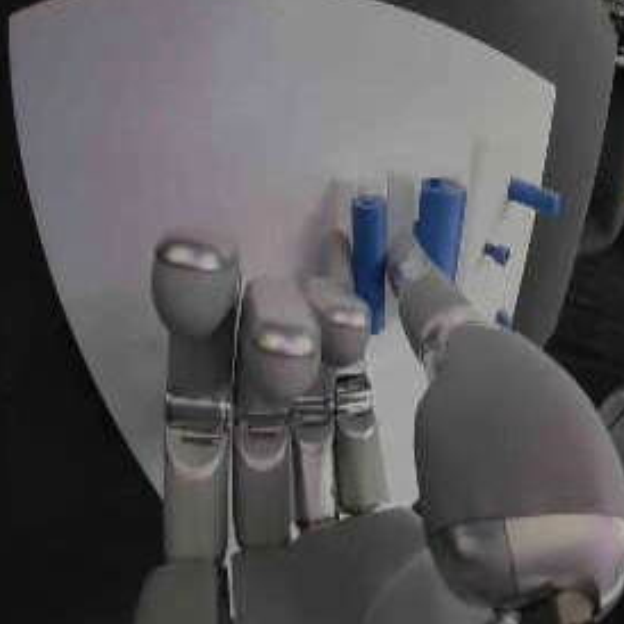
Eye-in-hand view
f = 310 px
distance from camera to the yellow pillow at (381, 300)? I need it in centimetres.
can't see any yellow pillow
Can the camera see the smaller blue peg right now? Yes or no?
yes
